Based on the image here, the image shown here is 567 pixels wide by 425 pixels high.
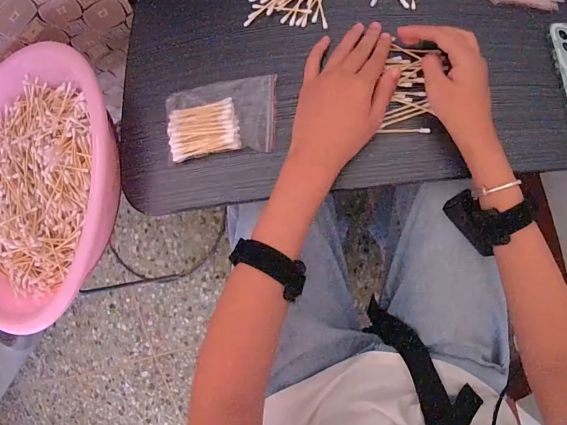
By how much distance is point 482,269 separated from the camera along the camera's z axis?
0.370 meters

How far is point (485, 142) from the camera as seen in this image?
300 millimetres

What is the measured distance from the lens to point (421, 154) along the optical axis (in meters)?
0.348

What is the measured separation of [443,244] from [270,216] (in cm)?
19.6

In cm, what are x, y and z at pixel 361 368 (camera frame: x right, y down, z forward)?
(8.0, 17.2, 38.8)

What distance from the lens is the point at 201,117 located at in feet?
1.186

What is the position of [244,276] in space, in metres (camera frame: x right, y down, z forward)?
(-0.033, 0.053, 0.314)

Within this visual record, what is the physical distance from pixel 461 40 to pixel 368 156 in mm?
147

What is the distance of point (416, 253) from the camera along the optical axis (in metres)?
0.413

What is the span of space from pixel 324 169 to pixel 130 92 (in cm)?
24.7

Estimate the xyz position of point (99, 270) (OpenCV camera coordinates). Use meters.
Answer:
(-0.494, 0.142, 0.910)

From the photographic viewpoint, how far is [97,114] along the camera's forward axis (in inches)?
13.87

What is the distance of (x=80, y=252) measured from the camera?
34.0 cm

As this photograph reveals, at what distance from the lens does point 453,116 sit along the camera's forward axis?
0.306 meters

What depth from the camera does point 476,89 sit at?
29.3cm

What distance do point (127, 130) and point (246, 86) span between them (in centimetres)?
14.6

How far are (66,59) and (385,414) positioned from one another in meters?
0.539

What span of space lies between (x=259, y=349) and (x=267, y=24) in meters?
0.319
